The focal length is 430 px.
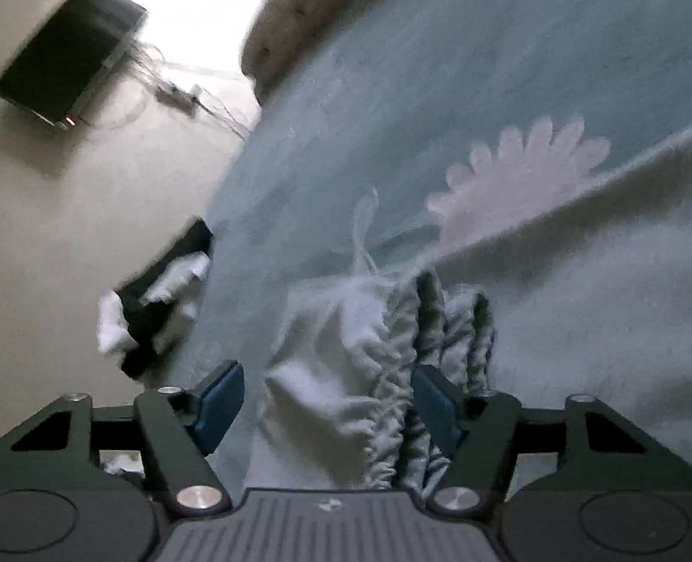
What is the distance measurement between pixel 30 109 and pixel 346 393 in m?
1.805

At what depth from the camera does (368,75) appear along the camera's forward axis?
1.735ft

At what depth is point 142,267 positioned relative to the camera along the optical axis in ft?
5.285

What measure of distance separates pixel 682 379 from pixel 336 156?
43.4cm

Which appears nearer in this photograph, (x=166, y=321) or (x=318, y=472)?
(x=318, y=472)

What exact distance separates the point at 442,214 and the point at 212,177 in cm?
172.5

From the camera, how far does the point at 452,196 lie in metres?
0.275

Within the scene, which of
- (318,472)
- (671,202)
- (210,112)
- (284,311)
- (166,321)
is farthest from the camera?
(210,112)

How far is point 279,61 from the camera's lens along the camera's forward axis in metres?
1.196

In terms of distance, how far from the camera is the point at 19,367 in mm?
1267

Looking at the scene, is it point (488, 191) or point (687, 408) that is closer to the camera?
point (687, 408)

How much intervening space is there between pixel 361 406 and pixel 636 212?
152 mm

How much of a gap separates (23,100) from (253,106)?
3.573 ft

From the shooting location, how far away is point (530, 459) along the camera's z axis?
0.446ft

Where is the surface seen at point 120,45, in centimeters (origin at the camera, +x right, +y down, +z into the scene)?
(-98.3, -102.9, 151.3)

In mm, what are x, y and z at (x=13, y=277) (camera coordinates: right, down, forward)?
(-1265, -2, 1300)

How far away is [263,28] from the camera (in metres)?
1.122

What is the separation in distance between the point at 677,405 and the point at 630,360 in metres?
0.026

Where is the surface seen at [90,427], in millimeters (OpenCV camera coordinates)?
(-50, 30, 72)

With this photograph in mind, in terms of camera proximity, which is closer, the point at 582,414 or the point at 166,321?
the point at 582,414

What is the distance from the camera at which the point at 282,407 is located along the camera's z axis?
0.941 feet

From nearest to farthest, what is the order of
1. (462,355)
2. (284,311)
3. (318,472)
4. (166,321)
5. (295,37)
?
(462,355) < (318,472) < (284,311) < (166,321) < (295,37)

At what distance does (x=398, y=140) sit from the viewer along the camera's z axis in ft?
1.216
